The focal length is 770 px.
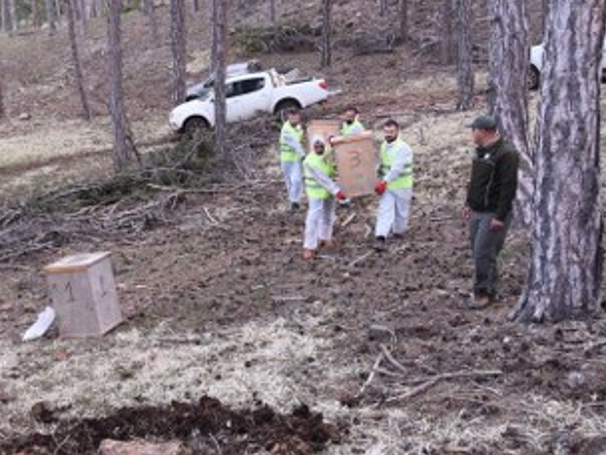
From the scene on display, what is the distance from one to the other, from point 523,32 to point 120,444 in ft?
24.4

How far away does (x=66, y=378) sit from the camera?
7.01 metres

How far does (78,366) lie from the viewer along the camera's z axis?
7306 millimetres

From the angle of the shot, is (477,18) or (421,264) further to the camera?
(477,18)

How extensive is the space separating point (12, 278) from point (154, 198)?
352 cm

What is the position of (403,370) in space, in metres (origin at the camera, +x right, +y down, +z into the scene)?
(0.82, 1.18, 6.51)

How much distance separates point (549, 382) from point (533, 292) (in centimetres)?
145

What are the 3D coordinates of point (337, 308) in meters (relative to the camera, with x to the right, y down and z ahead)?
(0.36, 0.87, 8.35)

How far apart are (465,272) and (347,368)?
3.01m

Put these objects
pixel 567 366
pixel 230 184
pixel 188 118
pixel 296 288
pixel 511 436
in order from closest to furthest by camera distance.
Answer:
1. pixel 511 436
2. pixel 567 366
3. pixel 296 288
4. pixel 230 184
5. pixel 188 118

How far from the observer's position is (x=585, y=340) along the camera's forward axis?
6777mm

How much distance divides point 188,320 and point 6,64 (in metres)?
31.3

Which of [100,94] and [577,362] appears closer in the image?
[577,362]

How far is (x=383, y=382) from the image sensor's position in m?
6.36

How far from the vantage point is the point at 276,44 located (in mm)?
29920

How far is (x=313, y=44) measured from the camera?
1168 inches

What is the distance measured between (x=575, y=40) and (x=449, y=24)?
62.9 feet

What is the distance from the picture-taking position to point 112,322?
27.4ft

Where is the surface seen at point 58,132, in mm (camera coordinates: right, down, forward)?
(-7850, -3067, 23959)

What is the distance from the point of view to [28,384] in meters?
6.92

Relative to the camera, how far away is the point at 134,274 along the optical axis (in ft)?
34.5

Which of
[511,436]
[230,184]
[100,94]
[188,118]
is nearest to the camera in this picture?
[511,436]

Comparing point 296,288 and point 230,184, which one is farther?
point 230,184
